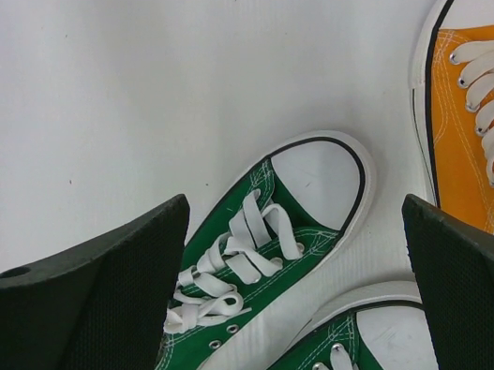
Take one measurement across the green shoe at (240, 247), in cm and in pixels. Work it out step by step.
Actual span ≈ 10.1 cm
Opposite edges: (203, 221), (308, 296)
Span in the image = √((308 - 203)² + (296 - 221)²) = 129 px
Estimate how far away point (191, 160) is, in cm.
31.3
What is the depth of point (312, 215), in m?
0.246
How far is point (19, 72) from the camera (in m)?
0.352
